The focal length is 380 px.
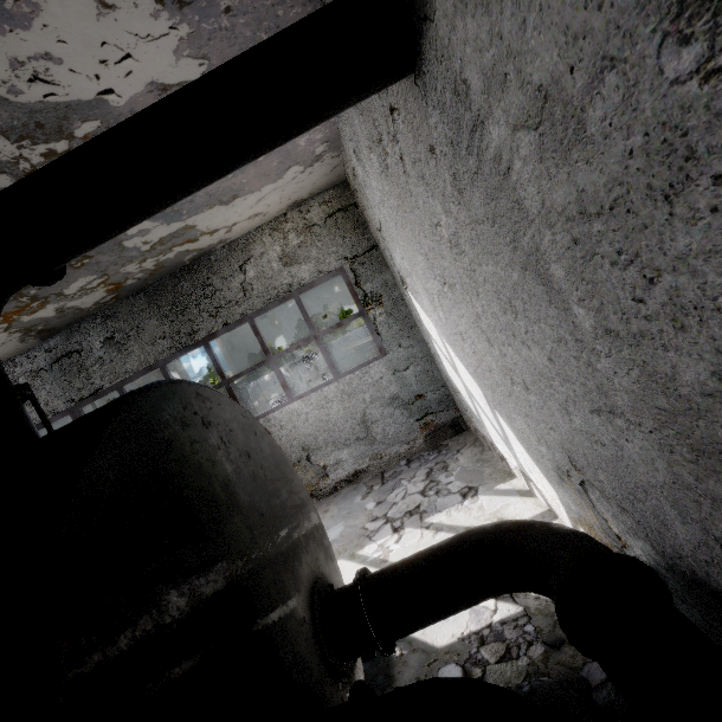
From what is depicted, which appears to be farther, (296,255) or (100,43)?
(296,255)

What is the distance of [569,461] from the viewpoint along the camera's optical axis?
11.8 ft

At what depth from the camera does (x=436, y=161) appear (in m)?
3.19

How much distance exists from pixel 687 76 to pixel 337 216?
876cm

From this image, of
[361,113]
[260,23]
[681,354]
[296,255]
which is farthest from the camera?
[296,255]

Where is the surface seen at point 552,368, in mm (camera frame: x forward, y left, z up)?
(2963, -1479, -59)

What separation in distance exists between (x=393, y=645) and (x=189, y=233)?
7.99 metres

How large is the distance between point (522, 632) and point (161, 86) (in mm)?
7005

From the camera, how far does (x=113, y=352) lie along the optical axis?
965 centimetres

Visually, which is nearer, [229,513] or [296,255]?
[229,513]

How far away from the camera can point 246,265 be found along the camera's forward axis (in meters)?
9.41

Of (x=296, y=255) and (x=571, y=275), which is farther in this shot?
(x=296, y=255)

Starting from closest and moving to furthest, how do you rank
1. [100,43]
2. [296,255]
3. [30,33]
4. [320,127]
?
[30,33]
[100,43]
[320,127]
[296,255]

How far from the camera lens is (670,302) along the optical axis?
5.07 ft

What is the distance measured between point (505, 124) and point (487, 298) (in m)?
1.79

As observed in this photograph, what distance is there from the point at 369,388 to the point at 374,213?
4180mm

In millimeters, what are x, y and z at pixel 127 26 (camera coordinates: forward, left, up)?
(3500, 2191, 3127)

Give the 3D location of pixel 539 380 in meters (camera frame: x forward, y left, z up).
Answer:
(3.35, -1.56, -0.17)

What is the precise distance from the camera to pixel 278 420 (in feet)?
31.8

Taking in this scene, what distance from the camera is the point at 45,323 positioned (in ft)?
28.6

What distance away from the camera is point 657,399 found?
1921mm

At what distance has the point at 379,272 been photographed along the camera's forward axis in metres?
9.36

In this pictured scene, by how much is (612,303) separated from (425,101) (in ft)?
6.69
